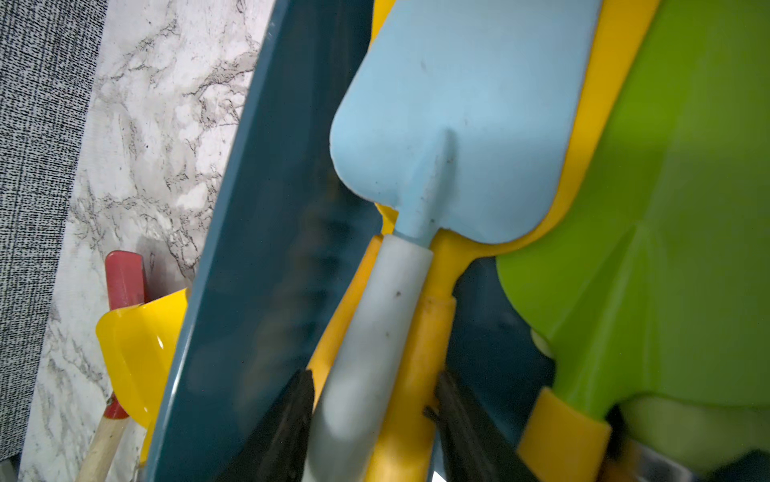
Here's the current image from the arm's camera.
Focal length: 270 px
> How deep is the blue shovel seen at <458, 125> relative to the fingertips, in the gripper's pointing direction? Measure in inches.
0.9 in
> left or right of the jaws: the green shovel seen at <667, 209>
Right
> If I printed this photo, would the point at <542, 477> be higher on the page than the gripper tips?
No
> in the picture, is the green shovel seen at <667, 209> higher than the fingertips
Yes
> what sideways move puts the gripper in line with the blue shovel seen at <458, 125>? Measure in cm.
2.4 cm to the right
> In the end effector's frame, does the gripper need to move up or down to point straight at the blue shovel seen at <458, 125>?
Up
